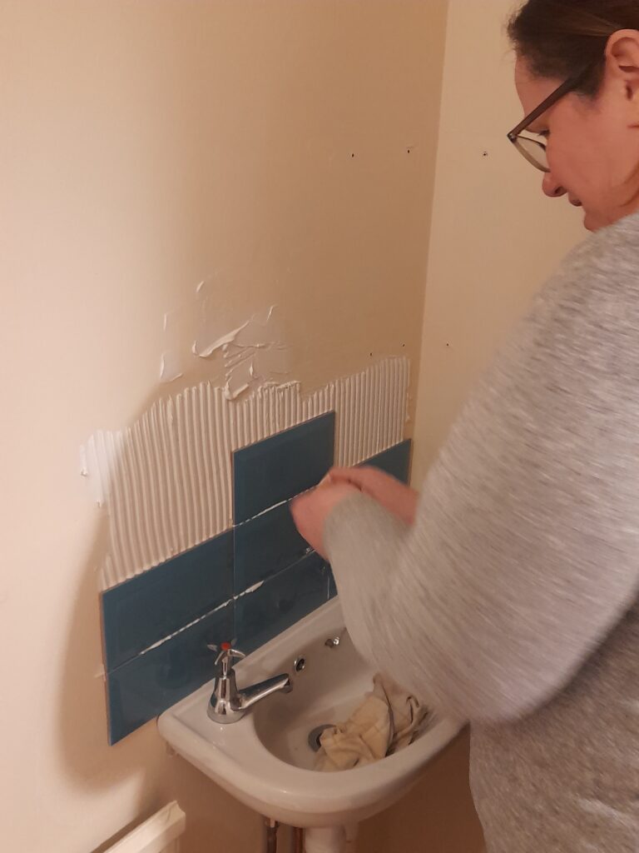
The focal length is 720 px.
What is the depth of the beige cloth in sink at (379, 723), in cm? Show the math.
Edge pixels: (320, 771), (402, 690)
True span ≈ 17.4 cm
Span in pixels = √((402 - 320)² + (771 - 690)²) = 115 px
Distance = focal length × true span / span in pixels = 720 × 17.4 / 115 = 108.9 cm
